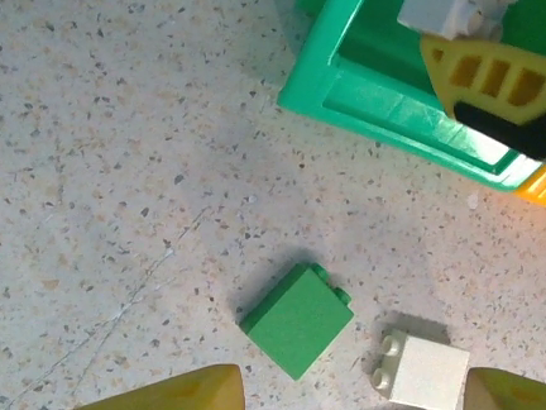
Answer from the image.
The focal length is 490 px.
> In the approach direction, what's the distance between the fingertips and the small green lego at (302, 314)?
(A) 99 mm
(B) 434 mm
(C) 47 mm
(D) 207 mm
A
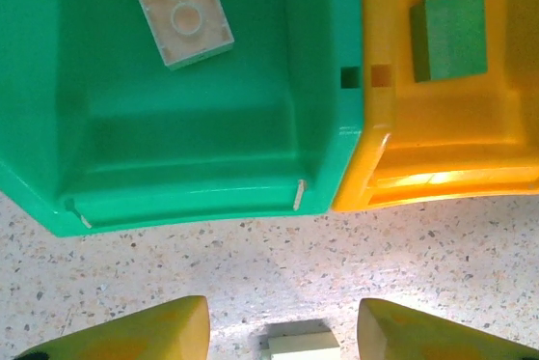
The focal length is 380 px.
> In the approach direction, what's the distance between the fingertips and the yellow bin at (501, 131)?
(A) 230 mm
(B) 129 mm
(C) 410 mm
B
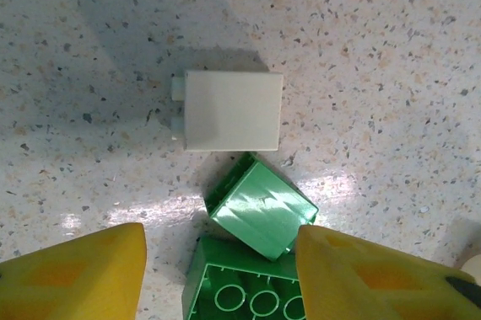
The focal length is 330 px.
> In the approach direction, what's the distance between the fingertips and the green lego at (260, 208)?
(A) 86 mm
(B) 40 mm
B
